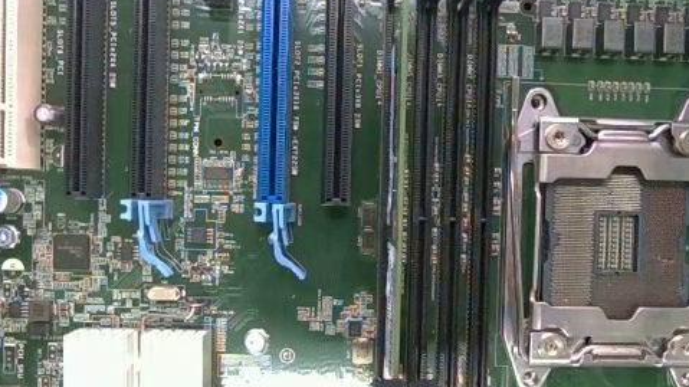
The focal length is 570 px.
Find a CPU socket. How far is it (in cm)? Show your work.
Pixel: (626, 279)
Edge pixels: (620, 365), (622, 119)
Apparent size = √((622 - 620)² + (365 - 119)²) = 246 px
True size ≈ 8.3 cm
Depth = focal length × true size / apparent size = 570 × 8.3 / 246 = 19.2 cm
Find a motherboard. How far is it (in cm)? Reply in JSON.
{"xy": [285, 141], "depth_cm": 18.4}
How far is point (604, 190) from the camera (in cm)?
19.0
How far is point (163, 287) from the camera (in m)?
0.187
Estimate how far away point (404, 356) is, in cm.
19.0
